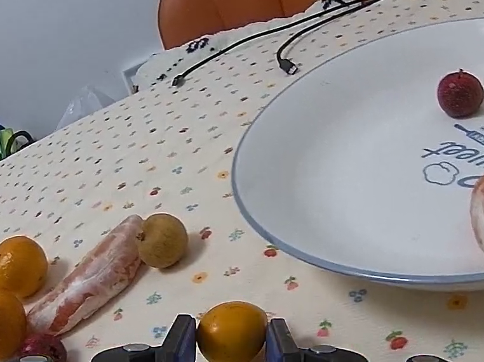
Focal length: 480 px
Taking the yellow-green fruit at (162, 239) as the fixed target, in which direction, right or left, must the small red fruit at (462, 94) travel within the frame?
Left.
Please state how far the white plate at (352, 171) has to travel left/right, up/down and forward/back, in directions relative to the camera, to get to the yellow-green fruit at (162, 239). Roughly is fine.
0.09 m to the left, 0.03 m down, 0.00 m back.
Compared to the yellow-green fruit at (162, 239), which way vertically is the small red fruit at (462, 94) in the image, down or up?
Up.
